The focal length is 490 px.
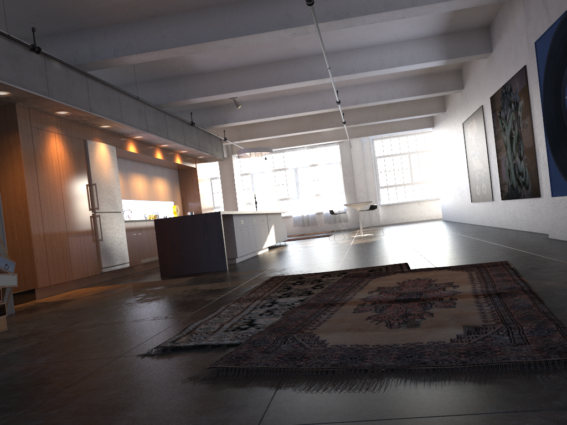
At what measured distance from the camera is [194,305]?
15.1ft

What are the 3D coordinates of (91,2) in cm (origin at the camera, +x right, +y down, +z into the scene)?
(-292, -302, 671)

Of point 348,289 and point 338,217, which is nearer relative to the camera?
point 348,289

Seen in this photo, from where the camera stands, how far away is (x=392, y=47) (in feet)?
32.1

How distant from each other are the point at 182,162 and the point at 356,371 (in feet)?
37.0

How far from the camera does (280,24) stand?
7.16 m

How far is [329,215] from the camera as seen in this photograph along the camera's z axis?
69.7ft

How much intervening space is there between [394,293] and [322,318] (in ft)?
2.81

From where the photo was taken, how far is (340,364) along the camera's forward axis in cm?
220

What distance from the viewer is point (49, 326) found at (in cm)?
437

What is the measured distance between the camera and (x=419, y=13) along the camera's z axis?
7168 mm

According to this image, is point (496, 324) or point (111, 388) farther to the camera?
point (496, 324)

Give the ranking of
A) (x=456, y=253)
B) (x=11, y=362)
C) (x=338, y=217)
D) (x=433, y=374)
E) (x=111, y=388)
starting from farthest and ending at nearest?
(x=338, y=217), (x=456, y=253), (x=11, y=362), (x=111, y=388), (x=433, y=374)

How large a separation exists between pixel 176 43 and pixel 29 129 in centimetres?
243

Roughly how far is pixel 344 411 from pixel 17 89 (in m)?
6.25

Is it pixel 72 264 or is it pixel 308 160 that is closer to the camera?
pixel 72 264

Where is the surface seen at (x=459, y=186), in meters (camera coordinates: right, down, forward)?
(4.57, -1.09, 14.40)

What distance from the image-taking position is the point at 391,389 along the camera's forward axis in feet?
6.18

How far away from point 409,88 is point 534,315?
1084cm

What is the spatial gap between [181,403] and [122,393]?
0.39m

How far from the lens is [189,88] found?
10.3m

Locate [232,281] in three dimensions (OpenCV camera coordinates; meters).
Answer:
(-0.90, 0.74, 6.16)

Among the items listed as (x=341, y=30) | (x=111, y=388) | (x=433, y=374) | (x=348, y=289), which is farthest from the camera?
(x=341, y=30)
